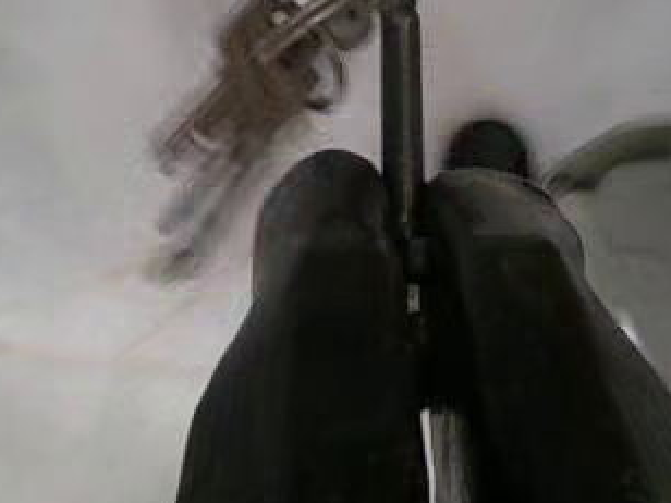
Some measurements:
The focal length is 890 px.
Input: How far back from the lens is the point at [16, 199], in meters? No need to be exact. Format: JSON
Output: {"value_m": 0.66}
Input: Guess how far the point at [40, 109] is from the lens. (in meters) No need to be exact. Format: JSON
Output: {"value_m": 0.64}
Input: Say the depth of the point at [508, 375]. (in meters) No need to be exact. Format: JSON
Output: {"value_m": 0.06}
